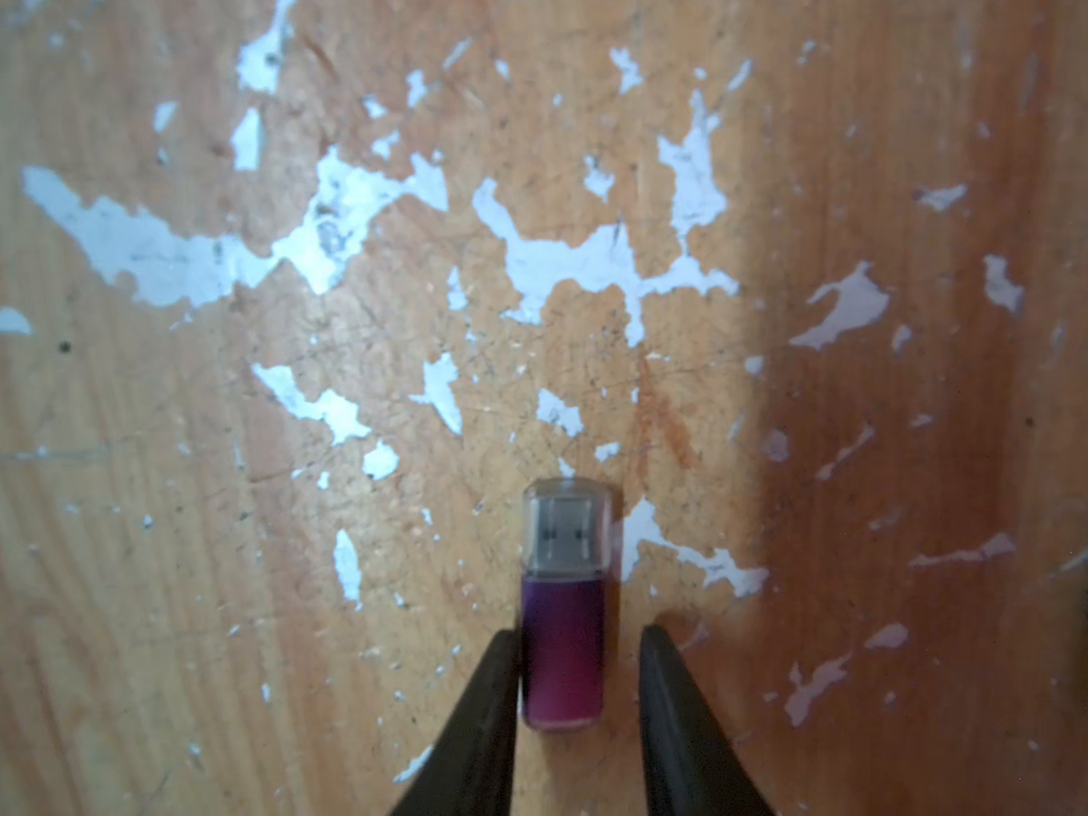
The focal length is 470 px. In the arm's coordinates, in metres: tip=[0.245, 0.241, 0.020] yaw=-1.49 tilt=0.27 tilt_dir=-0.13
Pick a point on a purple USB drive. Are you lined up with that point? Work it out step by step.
Purple USB drive: at (563, 653)
Spot straight below the gripper: (584, 656)
Error right in the picture ≈ -0.005 m
Error up in the picture ≈ 0.000 m
Picture right, in the arm's axes = (cos(yaw), sin(yaw)) = (cos(-1.49), sin(-1.49)) = (0.081, -0.997)
Picture up, in the arm's axes = (-sin(yaw), cos(yaw)) = (0.997, 0.081)
Move = error right × picture right + error up × picture up = -0.005 × (0.081, -0.997) + 0.000 × (0.997, 0.081) = (0.000, 0.005) m
Goal = tip + move = (0.245, 0.241) + (0.000, 0.005) = (0.245, 0.246) m
Distance to move = √(0.000² + 0.005²) = 0.005 m
Lined up (within 0.02 m)? 0.005 < 0.02, so yes
